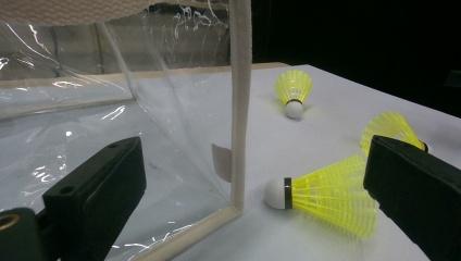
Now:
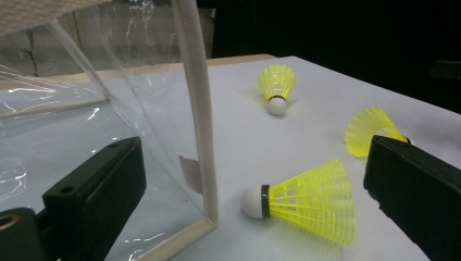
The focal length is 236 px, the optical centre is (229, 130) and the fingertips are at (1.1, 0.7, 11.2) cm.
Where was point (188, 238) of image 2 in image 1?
[214, 224]
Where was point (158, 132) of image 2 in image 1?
[191, 125]
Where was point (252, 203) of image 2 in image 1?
[275, 194]
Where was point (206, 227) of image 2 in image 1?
[231, 215]
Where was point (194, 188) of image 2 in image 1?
[222, 177]
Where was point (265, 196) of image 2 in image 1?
[288, 187]
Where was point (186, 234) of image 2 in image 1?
[212, 220]
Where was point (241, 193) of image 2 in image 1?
[264, 185]
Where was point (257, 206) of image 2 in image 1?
[280, 196]
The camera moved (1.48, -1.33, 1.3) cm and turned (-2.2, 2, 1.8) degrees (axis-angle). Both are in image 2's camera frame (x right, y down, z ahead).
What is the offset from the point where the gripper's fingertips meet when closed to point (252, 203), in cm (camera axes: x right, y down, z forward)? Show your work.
Match in image 1: (275, 194)
Lens distortion: small
Corrected for the turn = (275, 194) rotated by (2.2, -2, -1.8) degrees = (268, 183)
Parallax in y = 183 - 203 = -20 px
Pixels from centre = 183 - 130 = 53 px
Depth = (focal length * move down - pixels from centre * move ahead) / parallax = (236 * (-1.33) - 53 * 1.3) / (-20) = (-313.88 - 68.9) / (-20) = -382.78 / (-20) = 19.1 cm
Right of the camera = (x - centre x) * depth / focal length = (252 - 229) * 19.1 / 236 = 1.9 cm
Down from the camera = (y - centre y) * depth / focal length = (203 - 130) * 19.1 / 236 = 5.9 cm
From the fingertips = (right, down, depth) - fingertips = (1.9, 5.9, 19.1) - (1.1, 0.7, 11.2) = (0.8, 5.2, 7.9) cm
If I closed now, would that point be between the fingertips? no
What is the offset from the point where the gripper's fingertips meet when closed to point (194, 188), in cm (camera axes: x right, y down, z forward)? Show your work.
Match in image 1: (222, 177)
Lens distortion: small
Corrected for the turn = (222, 177) rotated by (2.2, -2, -1.8) degrees = (215, 168)
Parallax in x = 215 - 194 = 21 px
Pixels from centre = 215 - 229 = -14 px
Depth = (focal length * move right - pixels from centre * move ahead) / parallax = (236 * 1.48 - (-14) * 1.3) / 21 = (349.28 - (-18.2)) / 21 = 367.48 / 21 = 17.5 cm
Right of the camera = (x - centre x) * depth / focal length = (194 - 229) * 17.5 / 236 = -2.6 cm
Down from the camera = (y - centre y) * depth / focal length = (188 - 130) * 17.5 / 236 = 4.3 cm
From the fingertips = (right, down, depth) - fingertips = (-2.6, 4.3, 17.5) - (1.1, 0.7, 11.2) = (-3.7, 3.6, 6.3) cm
If I closed now, would that point be between the fingertips? no
